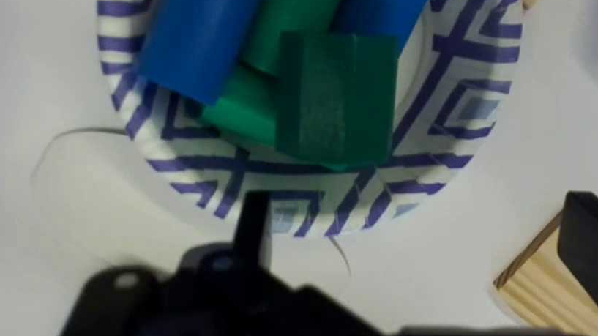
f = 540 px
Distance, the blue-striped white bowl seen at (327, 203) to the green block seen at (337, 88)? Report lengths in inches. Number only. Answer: 2.3
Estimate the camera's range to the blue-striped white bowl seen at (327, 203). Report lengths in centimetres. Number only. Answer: 21.5
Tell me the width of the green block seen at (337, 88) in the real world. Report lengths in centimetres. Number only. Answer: 3.9
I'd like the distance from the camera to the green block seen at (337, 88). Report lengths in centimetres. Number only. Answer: 17.5
